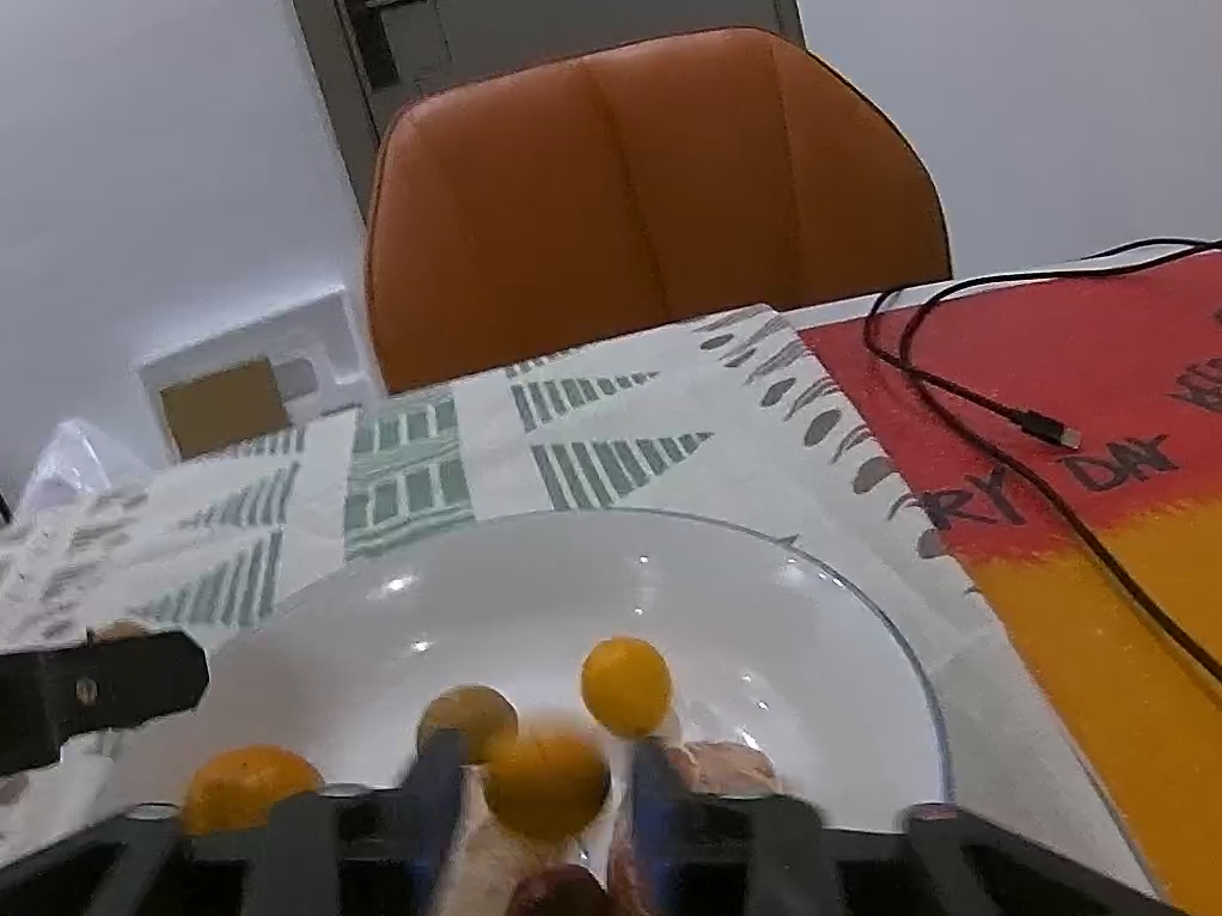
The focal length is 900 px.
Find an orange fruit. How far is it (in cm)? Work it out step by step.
Location: (547, 780)
Opposite edges: (545, 722), (545, 846)
Apparent span = 846 − 722 = 124 px
Actual span ≈ 1.9 cm
Distance = focal length × actual span ÷ apparent span = 900 × 1.9 ÷ 124 = 13.8 cm
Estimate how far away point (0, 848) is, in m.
0.25
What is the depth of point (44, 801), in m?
0.26
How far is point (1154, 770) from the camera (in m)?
0.18
